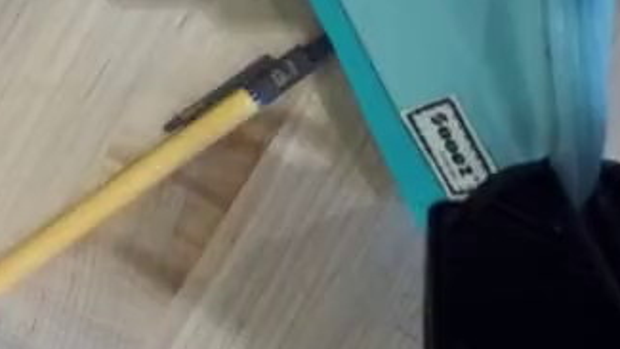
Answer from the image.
The estimated depth of the spot at (109, 241) from the camera is 10.1 in.
The estimated depth of the spot at (2, 197) from the camera is 10.0 in.
The z-distance from the camera to the spot at (186, 288) is 10.3 in.
The actual distance between the spot at (2, 197) and the spot at (308, 82) is close to 4.3 in.
